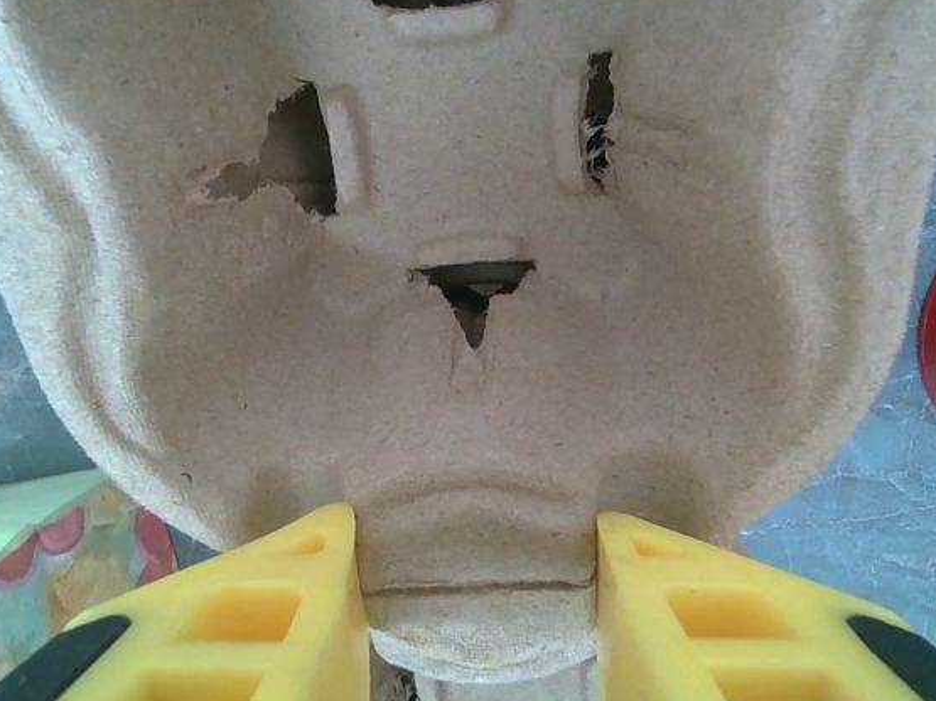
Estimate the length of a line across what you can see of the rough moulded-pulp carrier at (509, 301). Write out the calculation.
Actual span ≈ 10.7 cm
Edges: (5, 301), (908, 301)
Span in the image = 908 − 5 = 903 px
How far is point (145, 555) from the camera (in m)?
0.227
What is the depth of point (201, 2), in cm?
8.8
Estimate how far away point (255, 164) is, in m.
0.102
